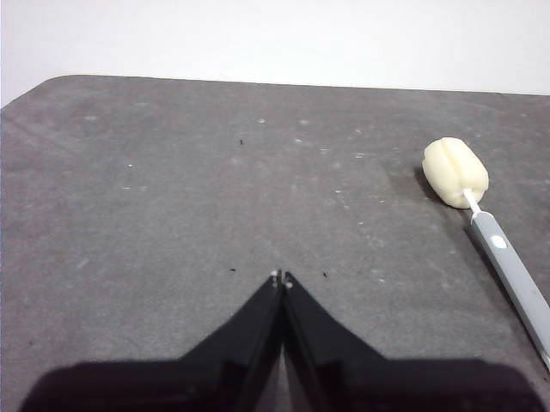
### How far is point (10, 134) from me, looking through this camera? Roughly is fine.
Estimated at 0.48 metres.

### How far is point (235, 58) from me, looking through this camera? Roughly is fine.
Estimated at 0.69 metres.

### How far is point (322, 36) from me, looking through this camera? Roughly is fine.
Estimated at 0.68 metres.

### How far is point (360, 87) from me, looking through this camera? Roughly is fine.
Estimated at 0.74 metres.

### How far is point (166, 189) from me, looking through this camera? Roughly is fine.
Estimated at 0.40 metres.

